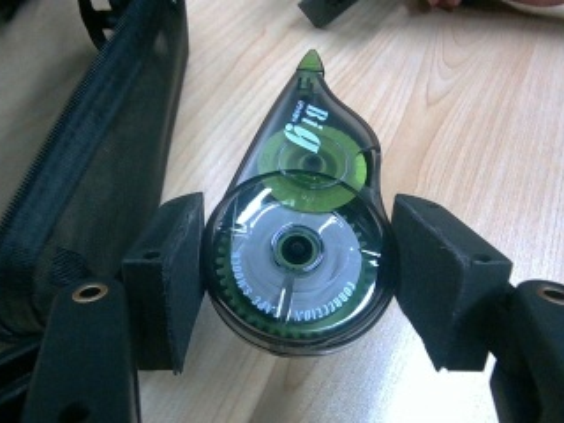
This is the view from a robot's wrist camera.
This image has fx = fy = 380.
1. is point (390, 87) nearer to camera compared to point (7, 298)
Reply YES or NO.
NO
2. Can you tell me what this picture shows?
A black gripper is around a teardrop-shaped correction tape dispenser over a light wood-grain table, with a dark zippered pouch on the left.
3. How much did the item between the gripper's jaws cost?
The photo doesn't show its price, so I can't tell.
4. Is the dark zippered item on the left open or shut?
It looks open.
5. What's the depth of the pouch near (57, 148) in this frame?
about 11.0 centimeters
